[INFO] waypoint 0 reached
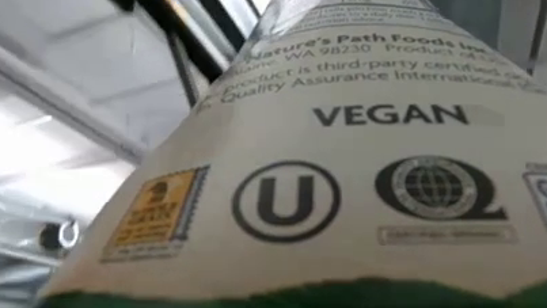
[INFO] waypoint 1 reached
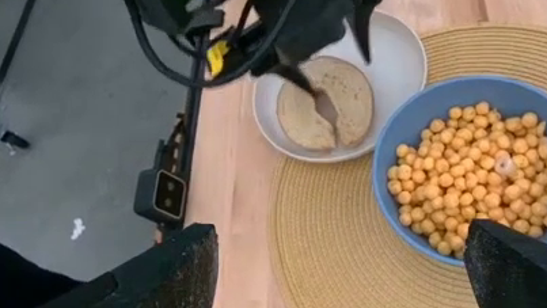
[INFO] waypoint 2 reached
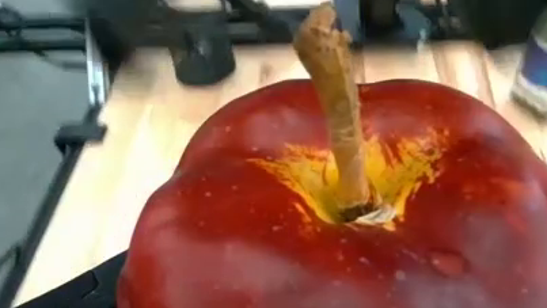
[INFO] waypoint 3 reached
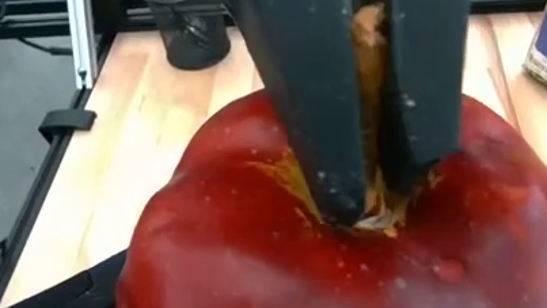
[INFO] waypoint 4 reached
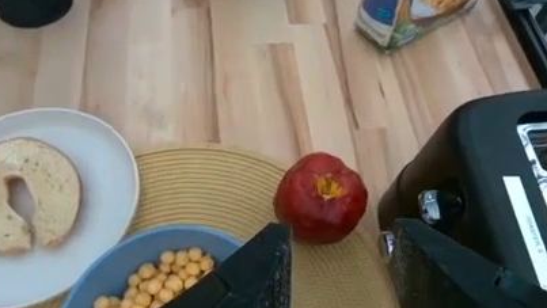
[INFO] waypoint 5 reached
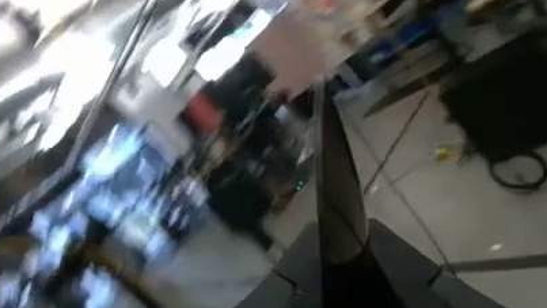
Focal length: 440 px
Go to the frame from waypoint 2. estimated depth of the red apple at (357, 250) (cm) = 5.7
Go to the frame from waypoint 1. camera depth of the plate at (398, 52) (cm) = 44.9
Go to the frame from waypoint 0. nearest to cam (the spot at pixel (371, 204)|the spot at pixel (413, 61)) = spot at pixel (371, 204)
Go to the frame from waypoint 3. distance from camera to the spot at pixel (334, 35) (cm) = 5.2
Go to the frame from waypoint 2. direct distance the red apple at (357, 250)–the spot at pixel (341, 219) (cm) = 1.1
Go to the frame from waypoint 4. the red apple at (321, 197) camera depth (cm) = 34.2
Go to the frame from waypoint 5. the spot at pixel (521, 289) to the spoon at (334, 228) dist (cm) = 207.6
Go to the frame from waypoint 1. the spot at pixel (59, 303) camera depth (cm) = 6.5
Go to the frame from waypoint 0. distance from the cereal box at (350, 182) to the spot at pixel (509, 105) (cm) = 3.0
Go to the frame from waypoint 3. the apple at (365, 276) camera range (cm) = 5.4
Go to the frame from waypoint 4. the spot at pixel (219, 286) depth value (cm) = 7.0
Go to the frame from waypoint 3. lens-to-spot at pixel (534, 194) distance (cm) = 6.2
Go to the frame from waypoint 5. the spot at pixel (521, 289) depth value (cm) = 177.9
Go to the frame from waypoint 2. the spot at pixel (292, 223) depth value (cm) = 6.1
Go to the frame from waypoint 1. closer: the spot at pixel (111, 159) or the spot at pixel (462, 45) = spot at pixel (462, 45)
